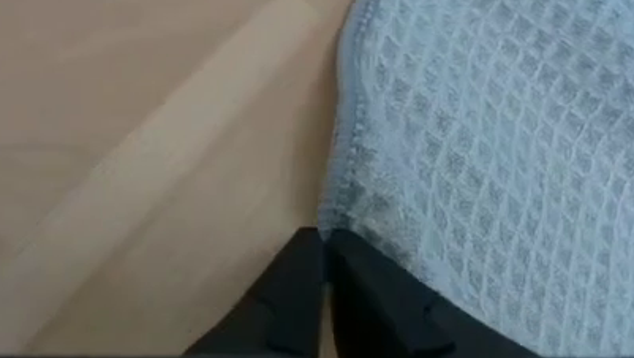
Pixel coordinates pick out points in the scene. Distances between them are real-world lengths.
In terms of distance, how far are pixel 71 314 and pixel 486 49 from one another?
0.115 metres

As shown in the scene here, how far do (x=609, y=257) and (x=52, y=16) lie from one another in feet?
0.481

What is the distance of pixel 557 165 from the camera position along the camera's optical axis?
141 mm

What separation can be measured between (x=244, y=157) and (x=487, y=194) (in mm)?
60

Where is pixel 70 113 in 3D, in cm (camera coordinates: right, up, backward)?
(-4.6, 1.2, -9.2)

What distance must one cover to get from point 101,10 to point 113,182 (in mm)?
36

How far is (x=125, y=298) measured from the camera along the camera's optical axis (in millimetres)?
89

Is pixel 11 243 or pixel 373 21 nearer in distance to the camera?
pixel 11 243

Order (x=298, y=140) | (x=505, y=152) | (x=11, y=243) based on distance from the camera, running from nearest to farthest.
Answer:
(x=11, y=243) → (x=298, y=140) → (x=505, y=152)

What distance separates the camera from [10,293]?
8.1cm

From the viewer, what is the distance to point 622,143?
0.150 metres

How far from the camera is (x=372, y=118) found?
0.114m

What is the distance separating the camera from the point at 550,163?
0.140 meters

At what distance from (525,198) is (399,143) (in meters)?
0.039

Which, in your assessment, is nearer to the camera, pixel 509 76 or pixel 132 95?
pixel 132 95

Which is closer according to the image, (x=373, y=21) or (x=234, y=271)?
(x=234, y=271)

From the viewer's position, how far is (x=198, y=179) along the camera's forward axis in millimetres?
100

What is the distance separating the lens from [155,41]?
0.336 feet

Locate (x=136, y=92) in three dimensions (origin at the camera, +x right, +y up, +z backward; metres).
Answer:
(-0.036, 0.017, -0.098)

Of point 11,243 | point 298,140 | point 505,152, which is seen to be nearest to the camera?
point 11,243

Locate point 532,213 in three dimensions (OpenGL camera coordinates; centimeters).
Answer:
(5.3, -0.8, -13.3)

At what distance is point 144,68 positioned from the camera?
10.0 centimetres

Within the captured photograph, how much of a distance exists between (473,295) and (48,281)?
8.9 centimetres
